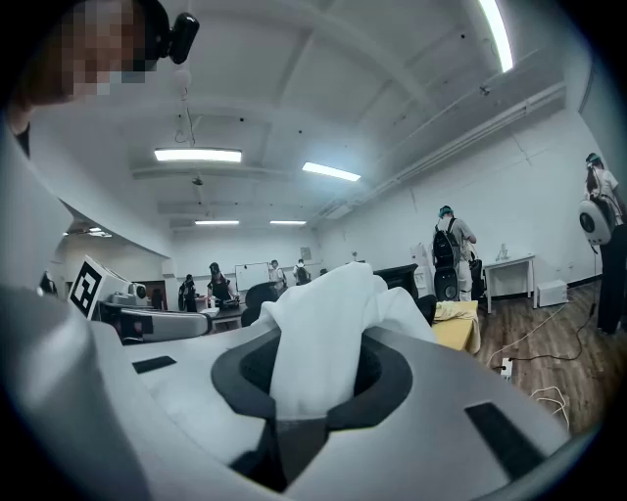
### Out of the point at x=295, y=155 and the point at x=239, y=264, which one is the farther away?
the point at x=239, y=264

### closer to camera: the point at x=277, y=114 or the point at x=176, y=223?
the point at x=277, y=114

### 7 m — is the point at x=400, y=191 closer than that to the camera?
yep

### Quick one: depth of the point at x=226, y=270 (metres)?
5.00 m

